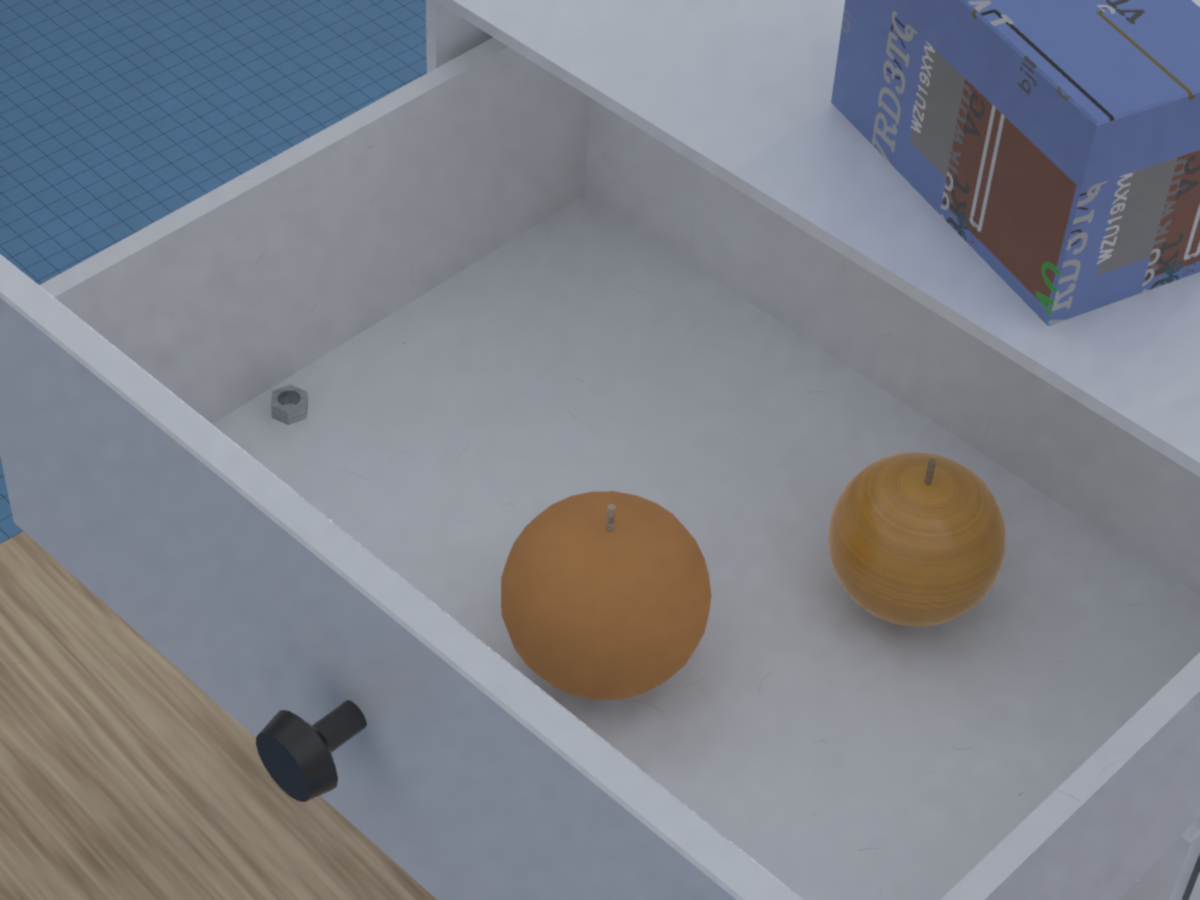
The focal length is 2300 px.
The nut @ (289, 397) closer than 100 centimetres to the lens? Write 1 for yes and 0 for no.
1
How far is point (222, 876) away from the nut @ (289, 397)?
27.3 centimetres
How far away from the viewer does point (633, 537) sit?
72.7 centimetres
For this photo, is point (204, 566) or point (741, 17) closer to the camera?
point (204, 566)
